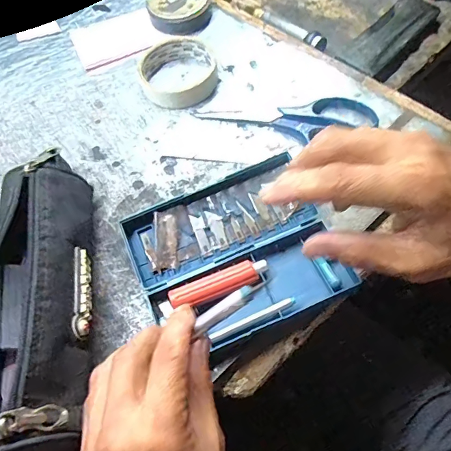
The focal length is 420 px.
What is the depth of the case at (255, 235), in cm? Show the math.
Endpoints: (144, 293), (324, 215)
True size ≈ 15.9 cm
Size in the image = sqrt((324 - 144)^2 + (293 - 215)^2) = 196 px
Distance from the camera = focal length * true size / size in the image = 420 * 15.9 / 196 = 34.1 cm
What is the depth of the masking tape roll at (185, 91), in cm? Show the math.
Endpoints: (138, 72), (218, 73)
True size ≈ 8.6 cm
Size in the image = sqrt((218 - 138)^2 + (73 - 72)^2) = 80 px
Distance from the camera = focal length * true size / size in the image = 420 * 8.6 / 80 = 45.1 cm
